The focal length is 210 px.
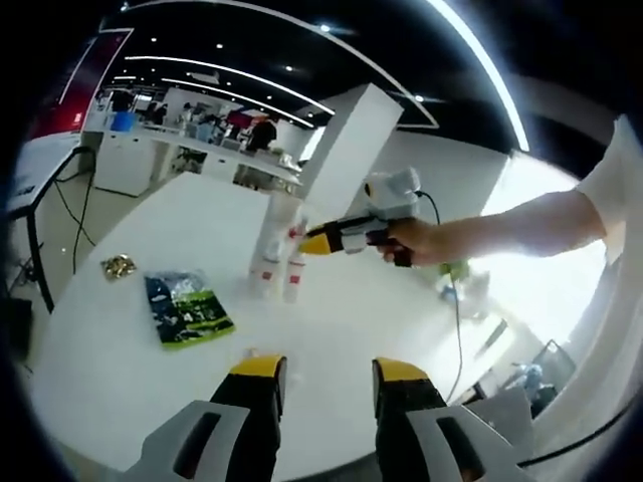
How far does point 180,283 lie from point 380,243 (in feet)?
1.090

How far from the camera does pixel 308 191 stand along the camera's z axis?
2726 mm

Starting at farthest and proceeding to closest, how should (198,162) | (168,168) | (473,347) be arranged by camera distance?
(198,162) → (168,168) → (473,347)

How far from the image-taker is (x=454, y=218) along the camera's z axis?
2.327 meters

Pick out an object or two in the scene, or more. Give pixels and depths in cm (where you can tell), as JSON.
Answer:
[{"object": "white tube", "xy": [271, 247], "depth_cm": 34.2}, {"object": "white bottle", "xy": [294, 279], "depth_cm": 34.0}, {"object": "small gold wrapper", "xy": [118, 265]}]

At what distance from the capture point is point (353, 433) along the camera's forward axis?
0.212 metres

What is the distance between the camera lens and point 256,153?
2923mm

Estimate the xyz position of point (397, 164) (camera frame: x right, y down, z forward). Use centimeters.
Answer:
(110.4, -165.4, 318.2)

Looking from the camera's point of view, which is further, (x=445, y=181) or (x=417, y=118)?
(x=417, y=118)

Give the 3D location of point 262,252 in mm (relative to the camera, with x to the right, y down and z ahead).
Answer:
(-117, -17, 348)

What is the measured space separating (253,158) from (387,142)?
2.423 metres

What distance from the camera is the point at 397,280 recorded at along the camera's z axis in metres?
0.849

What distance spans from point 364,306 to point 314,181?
2453 millimetres

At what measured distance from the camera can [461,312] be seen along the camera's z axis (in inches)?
35.18

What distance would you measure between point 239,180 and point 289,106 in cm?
324.8

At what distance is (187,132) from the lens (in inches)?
111.62

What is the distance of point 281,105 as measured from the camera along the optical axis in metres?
4.417
